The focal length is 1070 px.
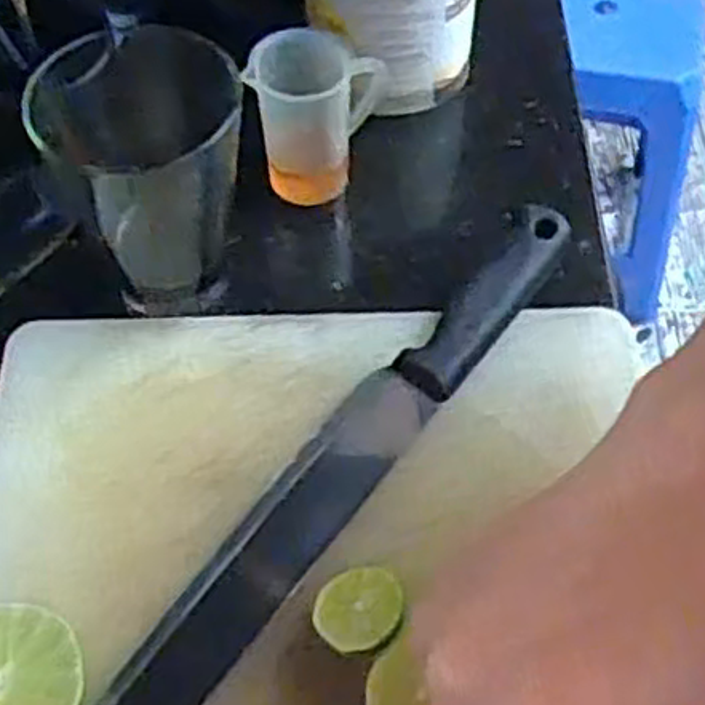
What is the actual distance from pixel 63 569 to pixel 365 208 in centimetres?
24.7

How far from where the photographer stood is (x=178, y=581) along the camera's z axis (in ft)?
1.50

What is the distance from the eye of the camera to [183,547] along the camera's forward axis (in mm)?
462

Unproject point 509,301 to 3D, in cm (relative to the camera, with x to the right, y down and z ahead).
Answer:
(7.4, -2.4, 50.7)

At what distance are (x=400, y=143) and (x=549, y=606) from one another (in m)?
0.42

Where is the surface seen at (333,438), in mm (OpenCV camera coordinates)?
(-8, 37, 472)

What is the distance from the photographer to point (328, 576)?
0.44m

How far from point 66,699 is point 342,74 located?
326 millimetres

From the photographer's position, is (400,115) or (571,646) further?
(400,115)

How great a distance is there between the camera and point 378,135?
616mm

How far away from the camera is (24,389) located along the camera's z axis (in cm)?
49.9

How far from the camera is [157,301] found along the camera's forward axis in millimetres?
524

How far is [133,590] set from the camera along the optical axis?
45.5 centimetres

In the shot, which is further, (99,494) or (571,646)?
(99,494)

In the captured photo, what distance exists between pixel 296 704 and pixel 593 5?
1083mm

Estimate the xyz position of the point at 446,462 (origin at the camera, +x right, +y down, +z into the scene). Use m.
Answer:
(0.041, 0.048, 0.473)

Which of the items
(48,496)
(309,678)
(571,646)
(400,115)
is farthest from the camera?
(400,115)

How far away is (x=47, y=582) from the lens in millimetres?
458

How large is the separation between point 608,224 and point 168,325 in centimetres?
125.3

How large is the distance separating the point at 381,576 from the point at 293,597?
40 mm

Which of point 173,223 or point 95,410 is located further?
point 173,223

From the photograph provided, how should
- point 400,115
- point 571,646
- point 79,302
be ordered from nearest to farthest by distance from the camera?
1. point 571,646
2. point 79,302
3. point 400,115

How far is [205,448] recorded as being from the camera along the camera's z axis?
0.49 m
